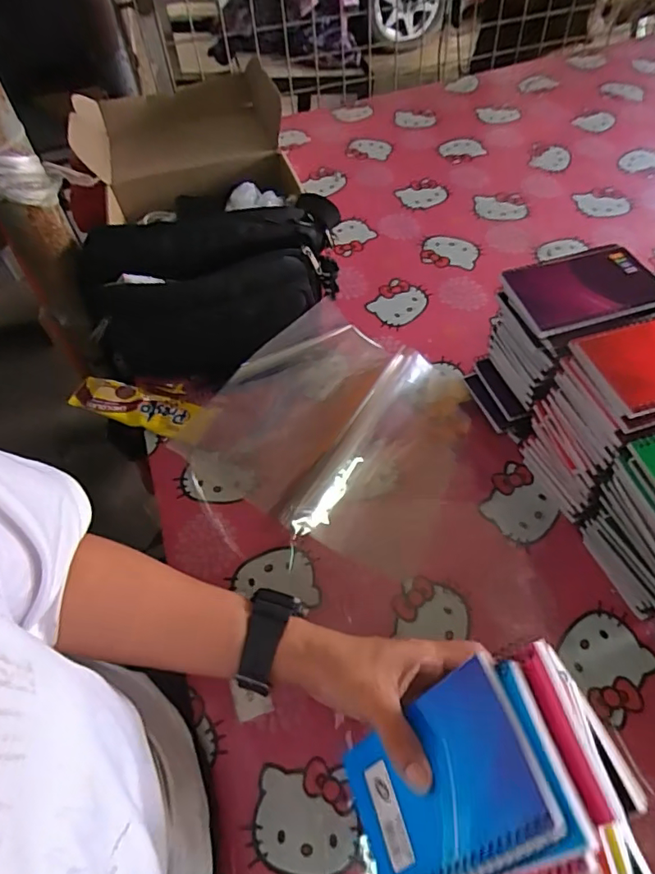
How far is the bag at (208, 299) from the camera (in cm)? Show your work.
Edges: (87, 311), (337, 269)
Real span ≈ 29.4 cm
Span in the image = √((337 - 87)² + (311 - 269)²) = 254 px
Focal length ≈ 530 px
Depth = focal length · real span / span in the image = 530 · 29.4 / 254 = 61.3 cm
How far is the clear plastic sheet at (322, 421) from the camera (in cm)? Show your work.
Edges: (192, 417), (419, 565)
Real span ≈ 29.9 cm
Span in the image = √((419 - 192)² + (565 - 417)²) = 271 px
Depth = focal length · real span / span in the image = 530 · 29.9 / 271 = 58.5 cm
